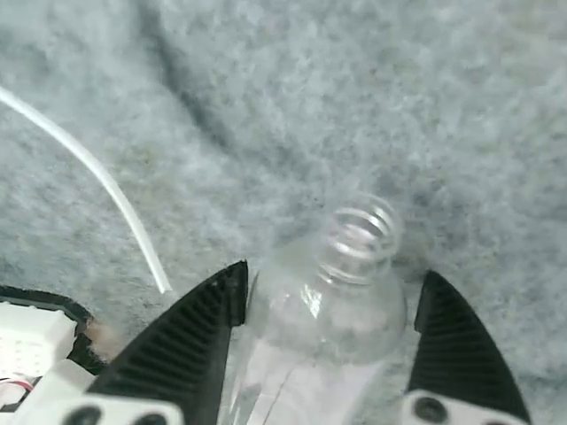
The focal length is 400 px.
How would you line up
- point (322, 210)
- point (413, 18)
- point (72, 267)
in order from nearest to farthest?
point (413, 18) < point (322, 210) < point (72, 267)

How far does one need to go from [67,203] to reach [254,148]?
3.04 inches

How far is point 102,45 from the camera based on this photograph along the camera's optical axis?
102mm

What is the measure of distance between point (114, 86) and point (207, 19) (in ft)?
0.113

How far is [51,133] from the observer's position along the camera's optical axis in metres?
0.121

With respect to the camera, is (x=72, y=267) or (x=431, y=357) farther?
(x=72, y=267)

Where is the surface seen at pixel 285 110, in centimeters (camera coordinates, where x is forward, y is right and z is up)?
(10.0, -0.1, 2.6)

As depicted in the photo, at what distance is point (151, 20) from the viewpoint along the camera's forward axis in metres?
0.095

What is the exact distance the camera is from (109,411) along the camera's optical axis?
7.2cm

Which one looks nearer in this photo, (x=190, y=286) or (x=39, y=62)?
(x=39, y=62)

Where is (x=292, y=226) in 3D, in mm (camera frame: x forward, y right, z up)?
(119, 0, -4)

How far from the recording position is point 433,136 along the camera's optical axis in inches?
3.70

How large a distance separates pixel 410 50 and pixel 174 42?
0.055 meters

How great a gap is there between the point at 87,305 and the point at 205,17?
0.460 ft

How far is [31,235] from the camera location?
15.7cm

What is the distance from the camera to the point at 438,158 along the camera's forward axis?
0.318 ft

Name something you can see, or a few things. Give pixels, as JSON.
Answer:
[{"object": "clear bottle", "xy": [354, 266]}]

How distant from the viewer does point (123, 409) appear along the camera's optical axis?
0.072 meters
